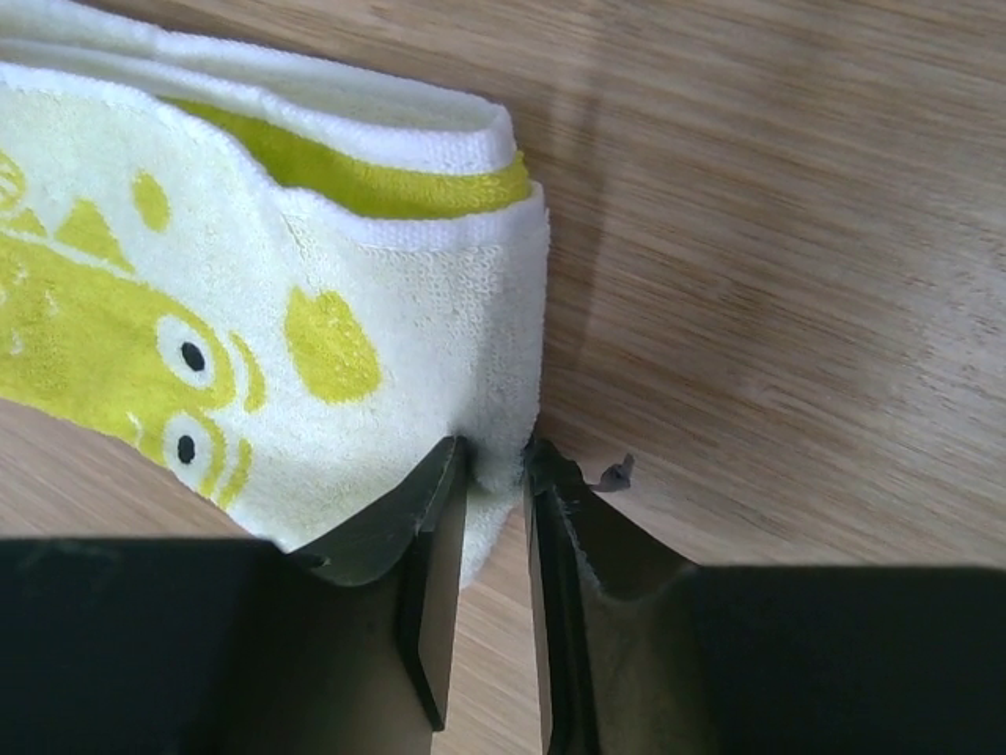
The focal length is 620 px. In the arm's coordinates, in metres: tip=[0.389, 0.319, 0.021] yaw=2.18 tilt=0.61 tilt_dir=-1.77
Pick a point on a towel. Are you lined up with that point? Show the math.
Towel: at (274, 255)
Going straight down, the gripper lands at: (493, 451)
Error right in the image ≈ -0.049 m
Error up in the image ≈ 0.045 m
Image right, in the arm's axes = (cos(yaw), sin(yaw)) = (cos(2.18), sin(2.18)) = (-0.572, 0.820)
Image up, in the arm's axes = (-sin(yaw), cos(yaw)) = (-0.820, -0.572)
Move = error right × image right + error up × image up = -0.049 × (-0.572, 0.820) + 0.045 × (-0.820, -0.572) = (-0.009, -0.066) m
Target = tip + move = (0.389, 0.319) + (-0.009, -0.066) = (0.380, 0.253) m
Length of the move = √((-0.009)² + (-0.066)²) = 0.067 m
Lined up (within 0.02 m)? 0.067 ≥ 0.02, so no
